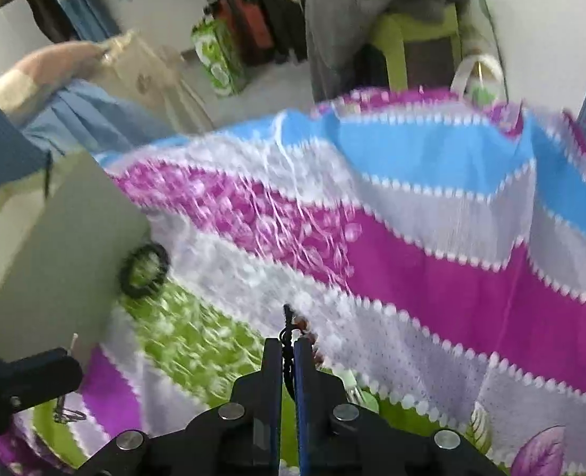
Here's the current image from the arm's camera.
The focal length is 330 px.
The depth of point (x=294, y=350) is 11 cm.
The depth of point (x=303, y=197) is 27 cm.
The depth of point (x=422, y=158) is 25 cm.
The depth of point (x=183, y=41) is 200 cm.
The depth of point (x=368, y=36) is 52 cm.
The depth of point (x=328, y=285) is 22 cm.
